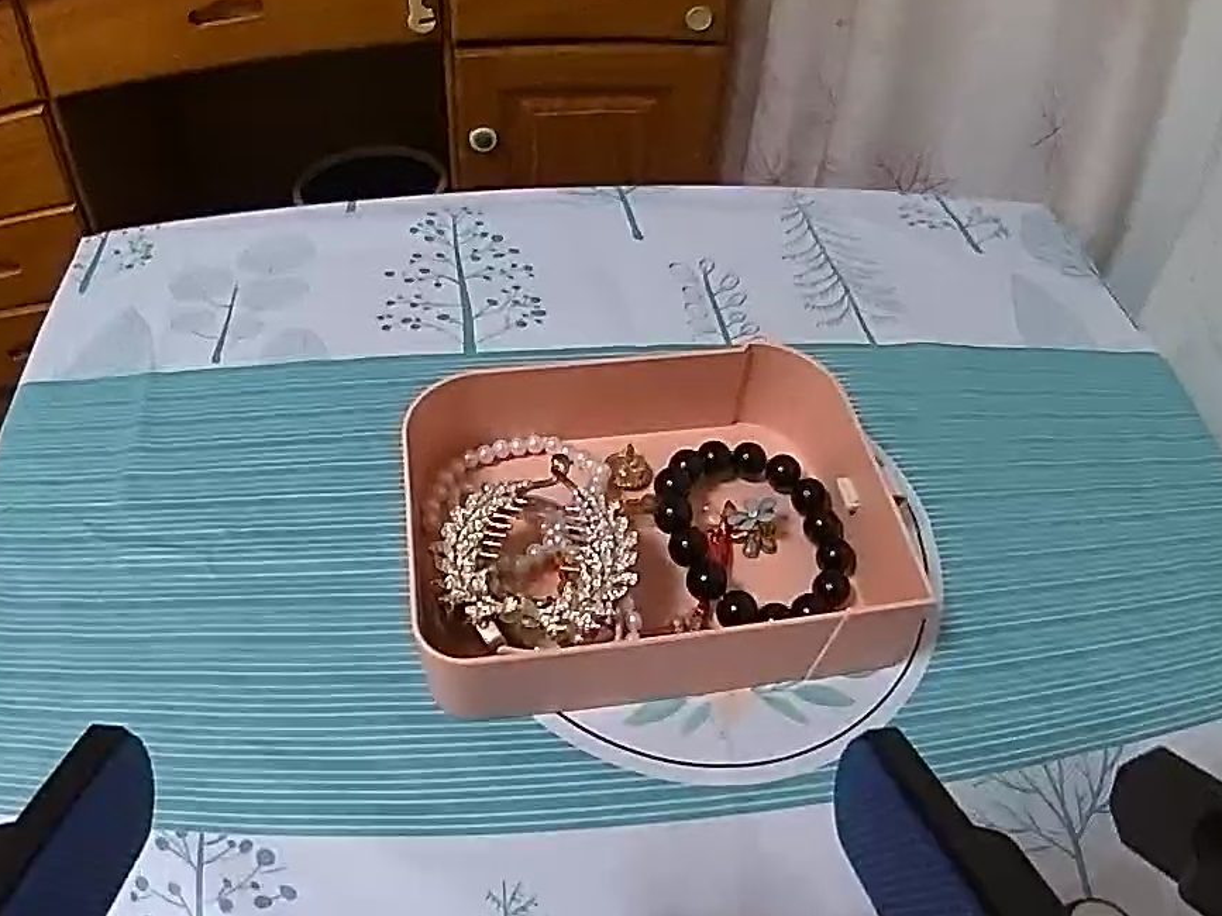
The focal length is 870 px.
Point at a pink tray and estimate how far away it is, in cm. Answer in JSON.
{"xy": [774, 398], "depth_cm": 36.4}
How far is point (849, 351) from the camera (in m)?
0.413
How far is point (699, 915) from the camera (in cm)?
25.5
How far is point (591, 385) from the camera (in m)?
0.354
